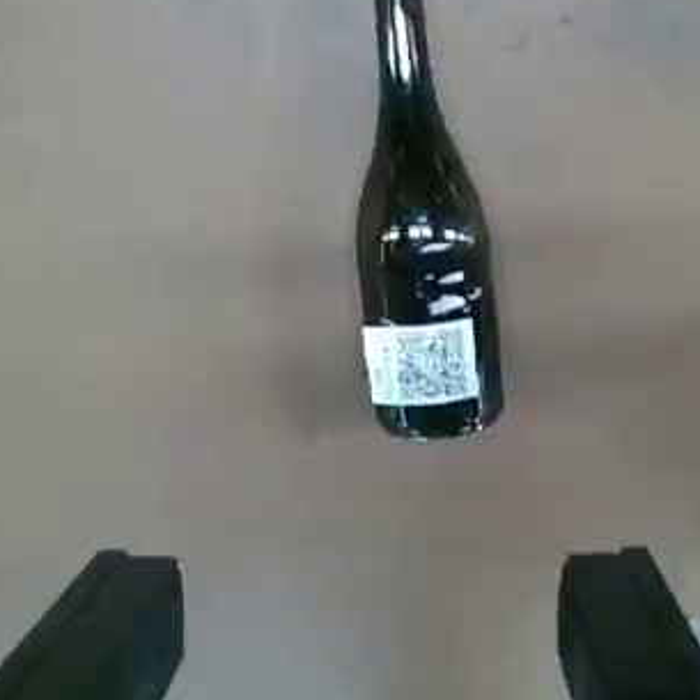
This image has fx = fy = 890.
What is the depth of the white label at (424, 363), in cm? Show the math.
Actual size ≈ 6.6 cm
Endpoints: (367, 368), (475, 360)
Size in the image = √((475 − 367)² + (368 − 360)²) = 108 px
Depth = focal length × actual size / size in the image = 890 × 6.6 / 108 = 54.4 cm
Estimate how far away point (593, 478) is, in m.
0.658
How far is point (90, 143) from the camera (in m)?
0.583
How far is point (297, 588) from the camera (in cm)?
66.6
